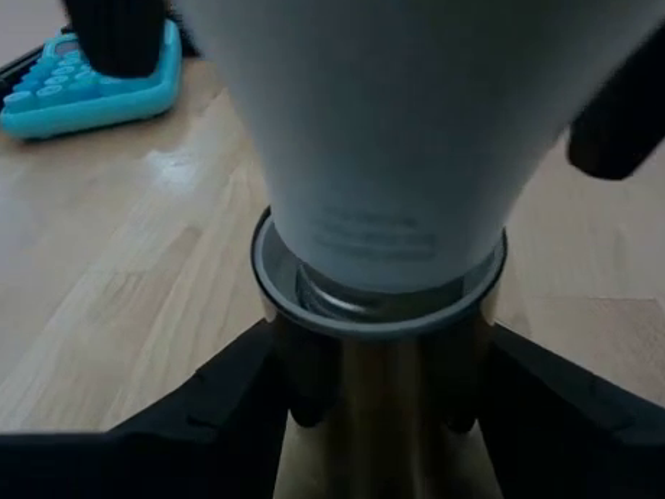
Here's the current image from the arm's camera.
what is the distance from camera to the spot at pixel [609, 301] minus the distance to the spot at pixel [576, 368]
Give it in cm. Return JSON.

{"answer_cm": 7.5}

Would you say the spot at pixel [548, 291] lies more than 8cm from where the camera is? Return JSON.

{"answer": true}

How far does the camera sit from the spot at pixel [380, 397], in cm? Return JSON.

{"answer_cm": 7.5}

If I'm looking through this camera, how far away is the spot at pixel [440, 263], in cm? Return JSON.

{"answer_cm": 6.4}

Give me the range from the camera to the spot at pixel [652, 219]. Give it in cm. Return JSON.

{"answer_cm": 18.1}

How far away does the spot at pixel [67, 250] sit from the point where this was shot, in cm? Return JSON.

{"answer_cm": 20.6}

